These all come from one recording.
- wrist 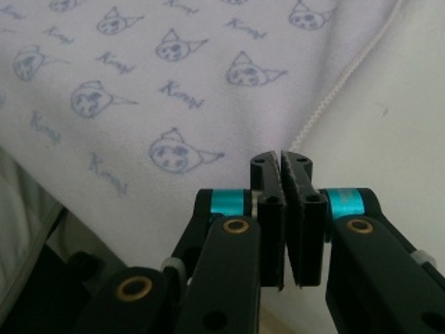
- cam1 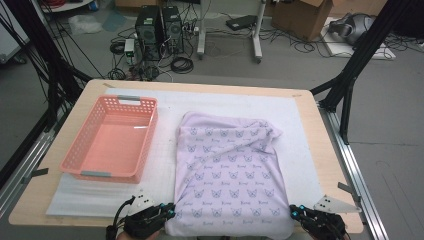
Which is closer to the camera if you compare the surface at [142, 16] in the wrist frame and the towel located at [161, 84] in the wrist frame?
the towel located at [161, 84] in the wrist frame
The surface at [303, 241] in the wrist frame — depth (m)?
0.076 m
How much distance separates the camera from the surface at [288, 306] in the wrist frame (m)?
0.087 m
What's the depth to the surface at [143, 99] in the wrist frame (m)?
0.158 m
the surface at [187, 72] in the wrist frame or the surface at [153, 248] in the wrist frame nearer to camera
the surface at [153, 248] in the wrist frame
